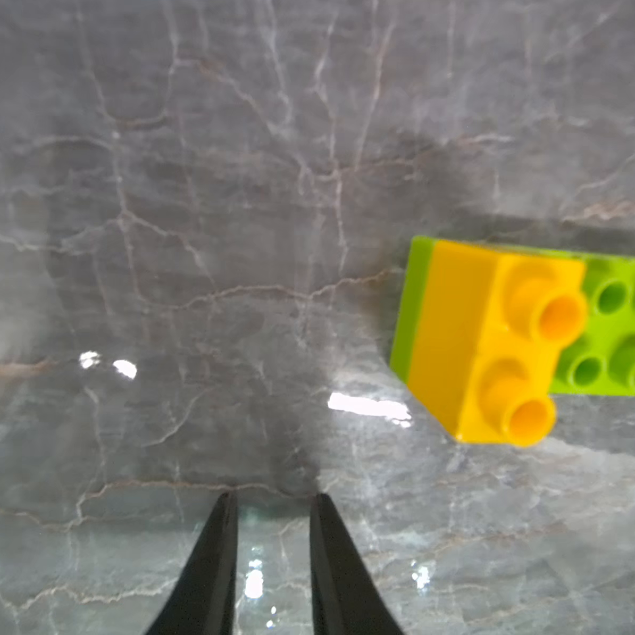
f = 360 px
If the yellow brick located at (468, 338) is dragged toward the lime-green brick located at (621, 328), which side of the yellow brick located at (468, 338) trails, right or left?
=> left
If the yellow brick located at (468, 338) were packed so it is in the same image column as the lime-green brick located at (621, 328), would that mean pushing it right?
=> yes
